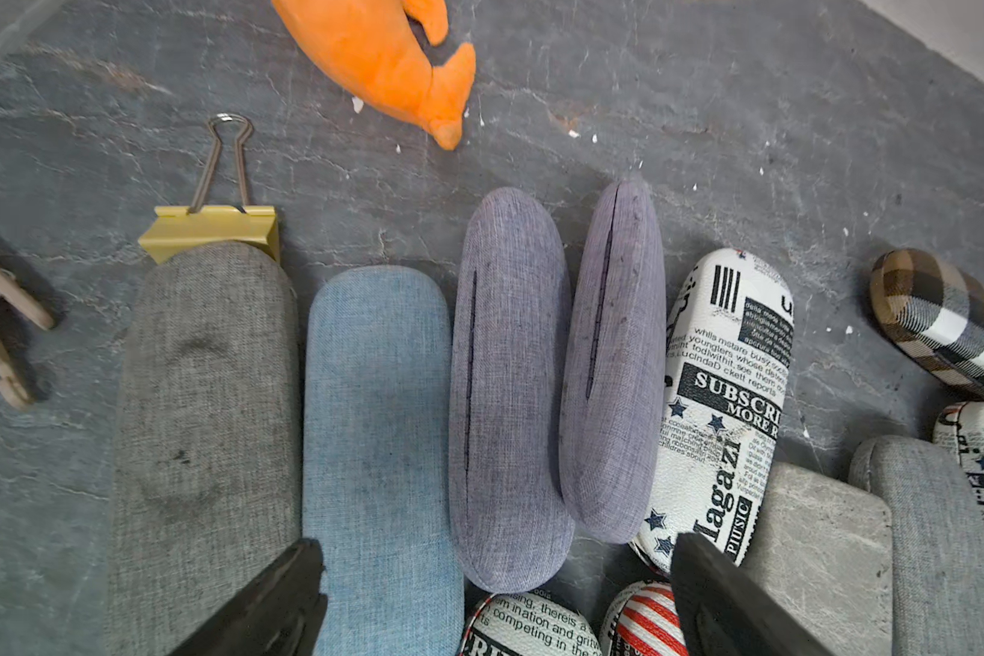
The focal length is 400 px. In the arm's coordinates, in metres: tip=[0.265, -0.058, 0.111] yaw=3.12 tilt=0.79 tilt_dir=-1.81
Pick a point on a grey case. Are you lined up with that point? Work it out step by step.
Grey case: at (204, 431)
Where the gripper would land if it went straight down: (468, 533)
Error right in the image ≈ -0.098 m
Error up in the image ≈ 0.033 m
Image right, in the arm's axes = (cos(yaw), sin(yaw)) = (cos(3.12), sin(3.12)) = (-1.000, 0.022)
Image up, in the arm's axes = (-sin(yaw), cos(yaw)) = (-0.022, -1.000)
Move = error right × image right + error up × image up = -0.098 × (-1.000, 0.022) + 0.033 × (-0.022, -1.000) = (0.097, -0.035) m
Target = tip + move = (0.265, -0.058) + (0.097, -0.035) = (0.362, -0.093) m
Length of the move = √(0.097² + (-0.035)²) = 0.103 m
Lined up (within 0.02 m)? 0.103 ≥ 0.02, so no
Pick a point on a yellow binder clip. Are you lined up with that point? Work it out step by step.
Yellow binder clip: at (216, 223)
Where the gripper would land if it went straight down: (468, 533)
Error right in the image ≈ -0.118 m
Error up in the image ≈ 0.123 m
Image right, in the arm's axes = (cos(yaw), sin(yaw)) = (cos(3.12), sin(3.12)) = (-1.000, 0.022)
Image up, in the arm's axes = (-sin(yaw), cos(yaw)) = (-0.022, -1.000)
Move = error right × image right + error up × image up = -0.118 × (-1.000, 0.022) + 0.123 × (-0.022, -1.000) = (0.115, -0.126) m
Target = tip + move = (0.265, -0.058) + (0.115, -0.126) = (0.380, -0.184) m
Length of the move = √(0.115² + (-0.126)²) = 0.171 m
Lined up (within 0.02 m)? 0.171 ≥ 0.02, so no
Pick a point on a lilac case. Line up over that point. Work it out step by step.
Lilac case: at (505, 395)
Where the gripper would land if it went straight down: (468, 533)
Error right in the image ≈ 0.011 m
Error up in the image ≈ 0.045 m
Image right, in the arm's axes = (cos(yaw), sin(yaw)) = (cos(3.12), sin(3.12)) = (-1.000, 0.022)
Image up, in the arm's axes = (-sin(yaw), cos(yaw)) = (-0.022, -1.000)
Move = error right × image right + error up × image up = 0.011 × (-1.000, 0.022) + 0.045 × (-0.022, -1.000) = (-0.012, -0.045) m
Target = tip + move = (0.265, -0.058) + (-0.012, -0.045) = (0.253, -0.103) m
Length of the move = √((-0.012)² + (-0.045)²) = 0.047 m
Lined up before moving (within 0.02 m)? 0.047 ≥ 0.02, so no
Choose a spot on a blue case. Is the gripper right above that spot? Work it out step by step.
Blue case: at (379, 461)
Where the gripper would land if it went straight down: (468, 533)
Error right in the image ≈ -0.035 m
Error up in the image ≈ 0.023 m
Image right, in the arm's axes = (cos(yaw), sin(yaw)) = (cos(3.12), sin(3.12)) = (-1.000, 0.022)
Image up, in the arm's axes = (-sin(yaw), cos(yaw)) = (-0.022, -1.000)
Move = error right × image right + error up × image up = -0.035 × (-1.000, 0.022) + 0.023 × (-0.022, -1.000) = (0.034, -0.024) m
Target = tip + move = (0.265, -0.058) + (0.034, -0.024) = (0.299, -0.082) m
Length of the move = √(0.034² + (-0.024)²) = 0.042 m
Lined up (within 0.02 m)? 0.042 ≥ 0.02, so no
